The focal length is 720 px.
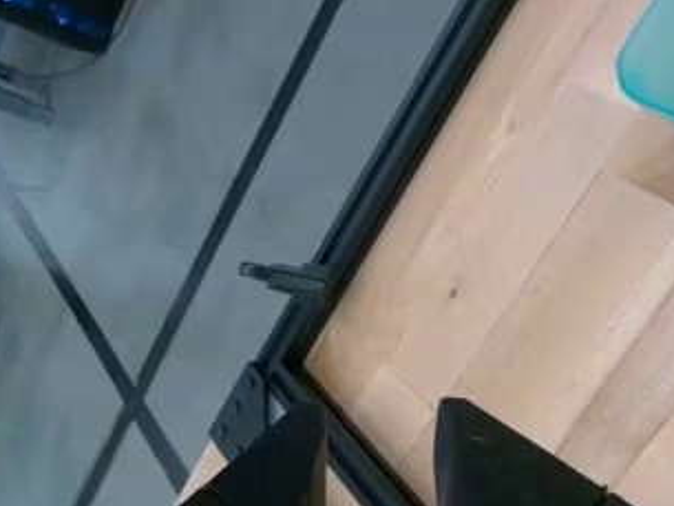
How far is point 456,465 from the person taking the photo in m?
0.09

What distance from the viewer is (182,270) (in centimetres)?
214.2

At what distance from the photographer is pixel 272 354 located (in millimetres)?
450

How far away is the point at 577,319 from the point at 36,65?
10.975 ft

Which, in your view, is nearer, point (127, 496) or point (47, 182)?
point (127, 496)

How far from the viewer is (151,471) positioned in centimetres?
205.3

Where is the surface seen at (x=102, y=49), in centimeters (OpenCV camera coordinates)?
(-90.2, -77.8, 278.3)

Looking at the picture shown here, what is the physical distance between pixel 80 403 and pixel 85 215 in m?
0.71

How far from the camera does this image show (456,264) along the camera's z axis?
0.39 metres

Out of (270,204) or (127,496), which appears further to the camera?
(127,496)

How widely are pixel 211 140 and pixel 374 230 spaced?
180.1cm

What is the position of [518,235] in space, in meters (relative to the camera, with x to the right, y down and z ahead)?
(0.092, -0.009, 0.371)

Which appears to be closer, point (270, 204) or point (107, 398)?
point (270, 204)

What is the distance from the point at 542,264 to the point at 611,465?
0.331ft

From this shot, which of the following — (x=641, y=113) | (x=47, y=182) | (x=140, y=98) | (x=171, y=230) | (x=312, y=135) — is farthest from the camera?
(x=47, y=182)

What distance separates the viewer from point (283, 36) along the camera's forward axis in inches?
79.25

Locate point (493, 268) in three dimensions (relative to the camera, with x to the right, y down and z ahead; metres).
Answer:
(0.081, 0.009, 0.376)

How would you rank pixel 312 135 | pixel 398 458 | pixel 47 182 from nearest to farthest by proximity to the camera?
pixel 398 458 → pixel 312 135 → pixel 47 182

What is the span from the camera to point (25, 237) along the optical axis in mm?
3007

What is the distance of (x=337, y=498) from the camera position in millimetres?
405

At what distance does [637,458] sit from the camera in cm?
30.7

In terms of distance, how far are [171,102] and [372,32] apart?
86.6cm

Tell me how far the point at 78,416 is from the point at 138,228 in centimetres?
69.0
